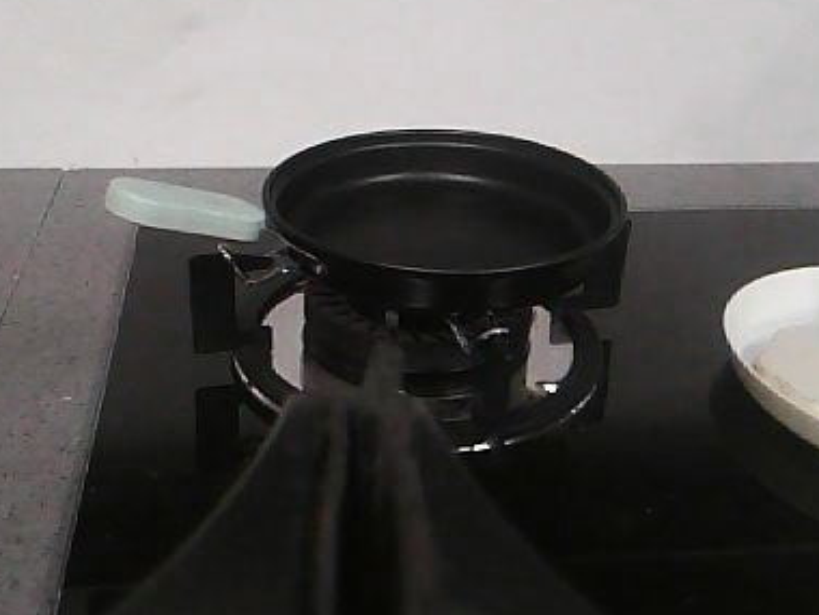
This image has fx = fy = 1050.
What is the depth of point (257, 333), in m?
0.49
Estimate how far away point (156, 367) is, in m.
0.50
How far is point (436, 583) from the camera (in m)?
0.08
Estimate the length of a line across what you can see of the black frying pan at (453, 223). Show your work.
Actual size ≈ 21.8 cm
Edges: (110, 208), (625, 228)
Size in pixels = √((625 − 110)² + (228 − 208)²) = 515 px
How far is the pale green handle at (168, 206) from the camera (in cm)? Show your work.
Actual size ≈ 6.2 cm
Edges: (106, 196), (263, 222)
Size in pixels = √((263 − 106)² + (222 − 196)²) = 159 px
Distance = focal length × actual size / size in pixels = 1050 × 6.2 / 159 = 40.9 cm
